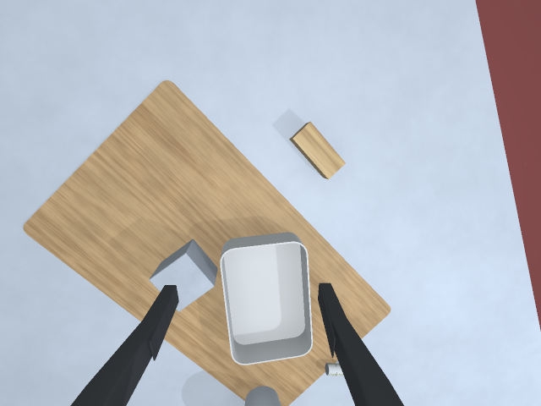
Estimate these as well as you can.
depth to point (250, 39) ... 36.1 cm
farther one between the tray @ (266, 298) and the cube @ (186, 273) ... The tray
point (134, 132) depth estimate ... 36.4 cm
